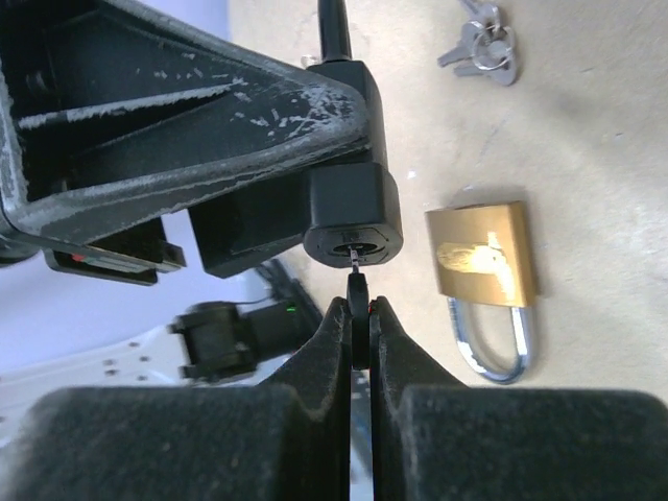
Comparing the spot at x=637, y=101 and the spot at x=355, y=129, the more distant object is the spot at x=637, y=101.
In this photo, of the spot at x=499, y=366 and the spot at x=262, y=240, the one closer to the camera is the spot at x=262, y=240.
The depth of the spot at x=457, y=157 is 24.5 centimetres.
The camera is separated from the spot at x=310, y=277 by 52.1 centimetres.
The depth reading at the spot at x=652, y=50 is 14.4 centimetres.
